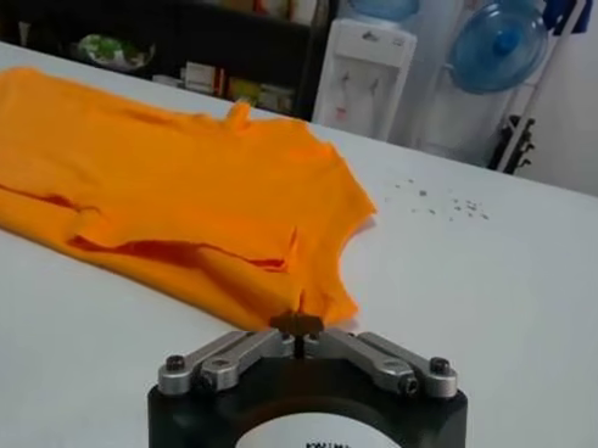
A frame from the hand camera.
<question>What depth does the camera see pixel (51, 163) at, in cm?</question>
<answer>36.7</answer>
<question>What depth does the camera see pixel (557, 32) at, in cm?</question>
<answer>134.3</answer>
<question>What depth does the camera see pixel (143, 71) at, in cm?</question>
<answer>193.1</answer>
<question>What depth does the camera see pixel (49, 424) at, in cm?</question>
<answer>17.4</answer>
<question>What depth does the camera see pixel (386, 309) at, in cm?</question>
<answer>29.0</answer>
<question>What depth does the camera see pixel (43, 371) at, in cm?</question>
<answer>19.4</answer>
